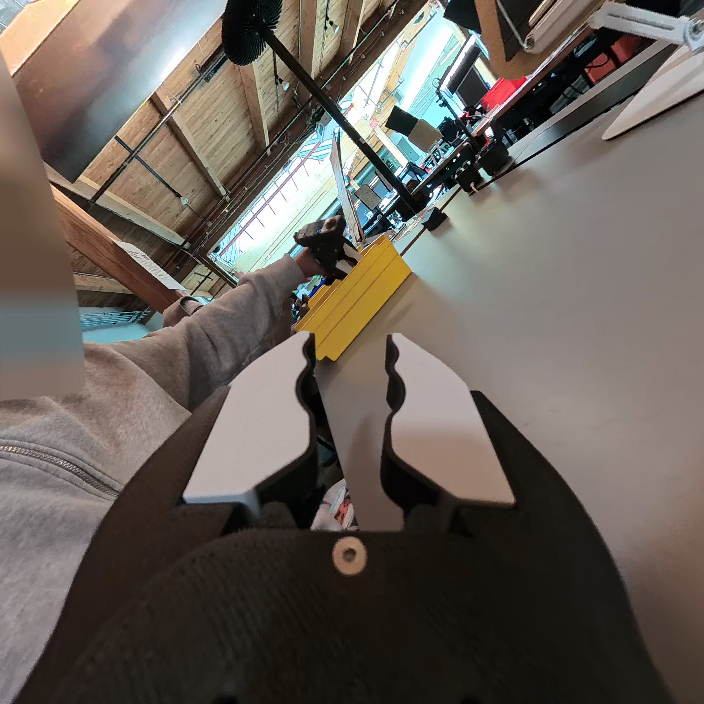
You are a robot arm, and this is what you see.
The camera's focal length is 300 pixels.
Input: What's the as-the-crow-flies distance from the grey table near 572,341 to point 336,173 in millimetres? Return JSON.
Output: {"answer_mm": 1490}
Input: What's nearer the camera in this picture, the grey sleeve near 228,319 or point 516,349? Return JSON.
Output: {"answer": "point 516,349"}
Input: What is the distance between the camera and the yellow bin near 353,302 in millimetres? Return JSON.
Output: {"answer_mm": 621}
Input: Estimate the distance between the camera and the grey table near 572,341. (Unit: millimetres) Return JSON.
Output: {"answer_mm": 189}
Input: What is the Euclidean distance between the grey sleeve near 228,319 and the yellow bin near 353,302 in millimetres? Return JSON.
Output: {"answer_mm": 250}
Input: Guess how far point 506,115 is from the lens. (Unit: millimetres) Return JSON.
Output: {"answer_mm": 1851}
